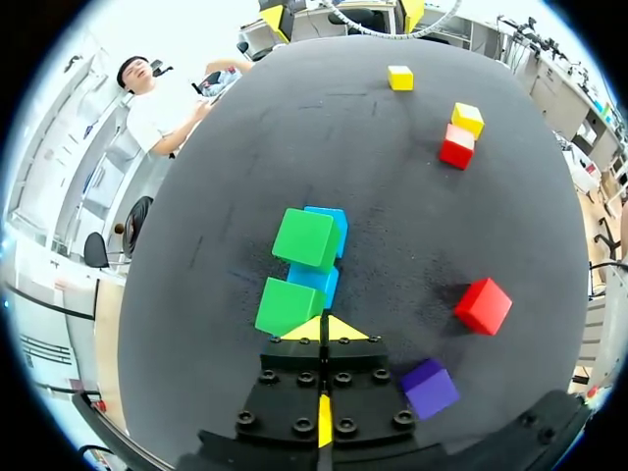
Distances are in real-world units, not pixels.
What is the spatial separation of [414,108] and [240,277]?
0.933 feet

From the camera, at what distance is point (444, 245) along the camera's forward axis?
0.15 metres

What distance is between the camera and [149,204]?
69.5 cm

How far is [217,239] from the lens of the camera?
8.07 inches

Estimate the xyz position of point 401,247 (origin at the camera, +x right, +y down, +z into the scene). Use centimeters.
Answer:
(6.4, 0.6, 16.0)

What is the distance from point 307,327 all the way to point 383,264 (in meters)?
0.09

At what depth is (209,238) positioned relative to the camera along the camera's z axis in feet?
0.68

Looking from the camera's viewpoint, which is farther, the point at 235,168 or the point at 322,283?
the point at 235,168

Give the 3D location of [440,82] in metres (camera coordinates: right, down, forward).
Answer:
(0.187, -0.252, 0.219)

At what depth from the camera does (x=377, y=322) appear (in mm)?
146

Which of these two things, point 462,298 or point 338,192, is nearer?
point 462,298

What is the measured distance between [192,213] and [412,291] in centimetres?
26.4

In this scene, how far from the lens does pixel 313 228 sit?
0.382ft

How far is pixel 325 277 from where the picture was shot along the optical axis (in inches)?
5.37

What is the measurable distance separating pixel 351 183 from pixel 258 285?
128 millimetres

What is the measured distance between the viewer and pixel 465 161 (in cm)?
15.6

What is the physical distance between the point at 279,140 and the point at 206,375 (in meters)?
0.29

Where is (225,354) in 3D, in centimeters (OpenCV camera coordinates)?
(-9.5, 11.1, 16.2)

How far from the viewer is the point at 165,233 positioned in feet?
0.77

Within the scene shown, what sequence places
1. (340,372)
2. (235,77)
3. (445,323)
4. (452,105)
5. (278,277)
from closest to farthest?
(340,372) → (445,323) → (278,277) → (452,105) → (235,77)

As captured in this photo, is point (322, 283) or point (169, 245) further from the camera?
point (169, 245)

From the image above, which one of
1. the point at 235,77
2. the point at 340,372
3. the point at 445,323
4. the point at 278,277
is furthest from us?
the point at 235,77

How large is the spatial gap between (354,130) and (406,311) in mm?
195
